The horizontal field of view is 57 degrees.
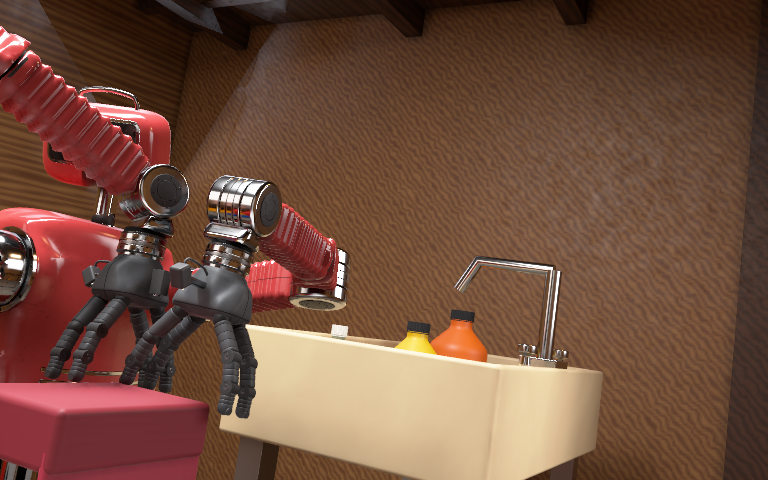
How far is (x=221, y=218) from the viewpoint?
87.3cm

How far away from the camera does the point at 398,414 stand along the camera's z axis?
4.898ft

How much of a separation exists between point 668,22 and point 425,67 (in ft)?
3.632

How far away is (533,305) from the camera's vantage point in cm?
300.6

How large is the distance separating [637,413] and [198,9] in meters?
2.846

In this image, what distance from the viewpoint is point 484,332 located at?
3084 mm

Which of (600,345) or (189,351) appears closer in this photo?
(600,345)

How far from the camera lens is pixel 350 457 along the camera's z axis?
1527mm

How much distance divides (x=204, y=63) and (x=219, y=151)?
1.904ft

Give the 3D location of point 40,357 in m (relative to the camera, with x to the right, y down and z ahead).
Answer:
(-0.517, 0.177, 1.066)

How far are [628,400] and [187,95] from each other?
9.639 feet

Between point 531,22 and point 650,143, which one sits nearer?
point 650,143

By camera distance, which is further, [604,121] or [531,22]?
[531,22]

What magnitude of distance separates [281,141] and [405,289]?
1.112 m

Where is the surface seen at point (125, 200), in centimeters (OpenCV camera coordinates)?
(-33.4, -5.1, 91.4)

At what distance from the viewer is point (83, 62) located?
3.598m

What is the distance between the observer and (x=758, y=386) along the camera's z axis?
8.186 ft

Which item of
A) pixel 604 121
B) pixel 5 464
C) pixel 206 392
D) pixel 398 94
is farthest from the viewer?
pixel 206 392

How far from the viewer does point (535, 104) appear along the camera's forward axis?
316.0cm

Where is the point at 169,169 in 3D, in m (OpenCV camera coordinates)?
(-0.276, -0.091, 0.910)

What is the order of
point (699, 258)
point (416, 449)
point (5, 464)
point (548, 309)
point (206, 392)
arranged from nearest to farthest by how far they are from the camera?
point (5, 464) → point (416, 449) → point (548, 309) → point (699, 258) → point (206, 392)

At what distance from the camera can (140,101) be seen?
393.7 centimetres

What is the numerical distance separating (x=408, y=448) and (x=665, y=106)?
205.3 centimetres
